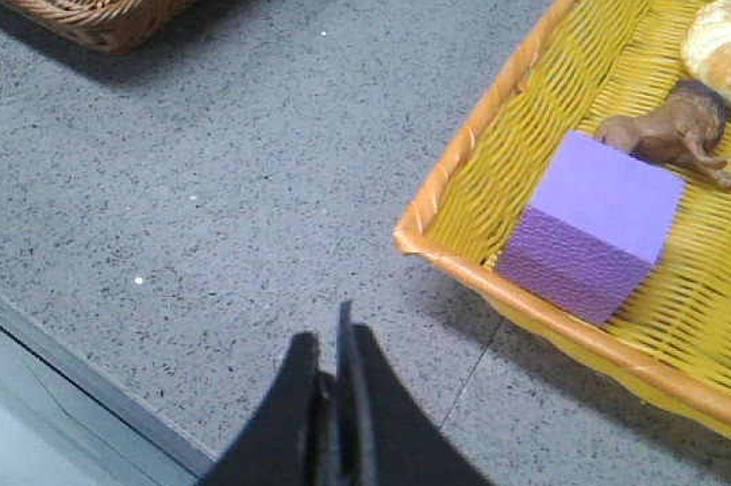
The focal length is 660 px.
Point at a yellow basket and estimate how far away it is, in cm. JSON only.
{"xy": [488, 159], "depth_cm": 35.7}
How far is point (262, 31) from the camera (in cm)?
50.1
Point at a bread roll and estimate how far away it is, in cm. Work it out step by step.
Position in the image: (728, 34)
Edges: (719, 0), (719, 95)
Apparent size = 95 - 0 = 95 px
True size ~ 6.4 cm
Distance from the camera = focal length * true size / apparent size = 660 * 6.4 / 95 = 44.5 cm
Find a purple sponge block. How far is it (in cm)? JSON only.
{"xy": [591, 227], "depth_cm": 30.1}
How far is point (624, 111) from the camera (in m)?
0.437
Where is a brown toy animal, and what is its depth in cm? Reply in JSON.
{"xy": [669, 128], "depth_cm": 39.3}
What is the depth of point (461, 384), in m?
0.332
